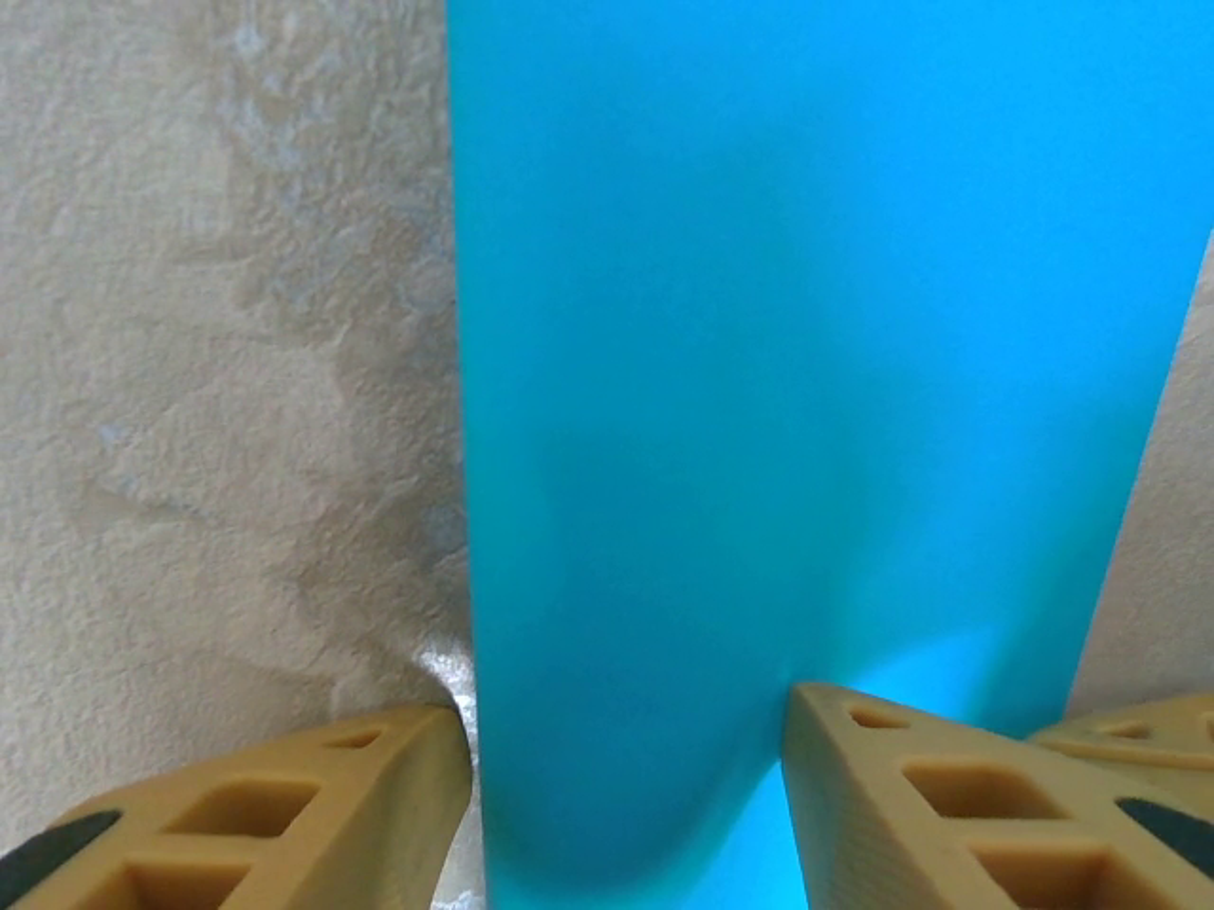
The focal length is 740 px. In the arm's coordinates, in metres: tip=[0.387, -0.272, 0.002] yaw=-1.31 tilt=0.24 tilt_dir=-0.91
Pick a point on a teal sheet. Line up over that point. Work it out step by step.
Teal sheet: pixel (827, 275)
Where the gripper would land: (605, 720)
Error right in the picture ≈ 0.023 m
Error up in the picture ≈ 0.055 m
Picture right, in the arm's axes = (cos(yaw), sin(yaw)) = (cos(-1.31), sin(-1.31)) = (0.258, -0.966)
Picture up, in the arm's axes = (-sin(yaw), cos(yaw)) = (0.966, 0.258)
Move = error right × picture right + error up × picture up = 0.023 × (0.258, -0.966) + 0.055 × (0.966, 0.258) = (0.059, -0.008) m
Target = tip + move = (0.387, -0.272) + (0.059, -0.008) = (0.446, -0.280) m
Length of the move = √(0.059² + (-0.008)²) = 0.060 m
Lined up already (within 0.02 m)? 0.060 ≥ 0.02, so no
